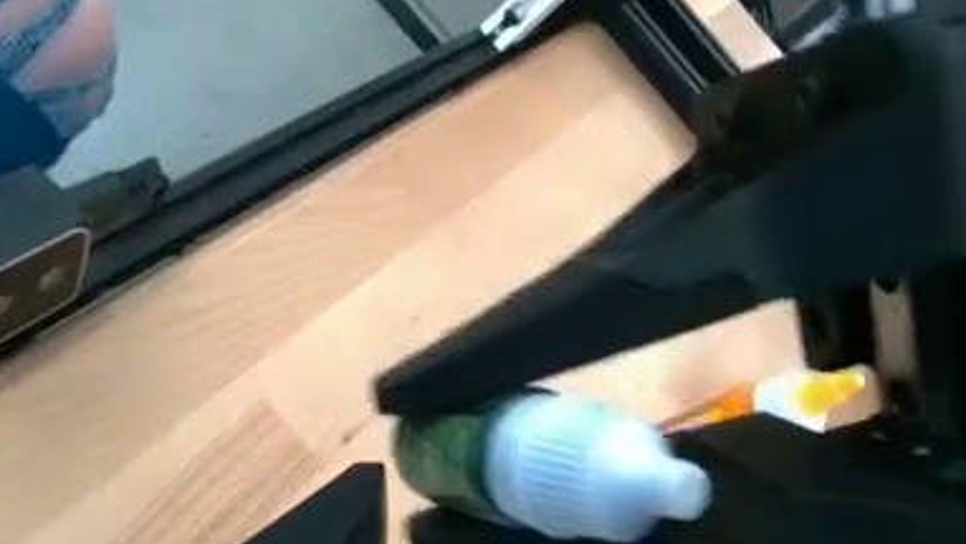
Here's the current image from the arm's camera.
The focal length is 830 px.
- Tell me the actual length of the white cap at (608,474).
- 2.6 centimetres.
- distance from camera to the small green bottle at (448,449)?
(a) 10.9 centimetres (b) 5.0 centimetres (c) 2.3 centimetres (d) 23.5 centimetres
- (a)
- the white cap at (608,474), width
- 1.6 centimetres.
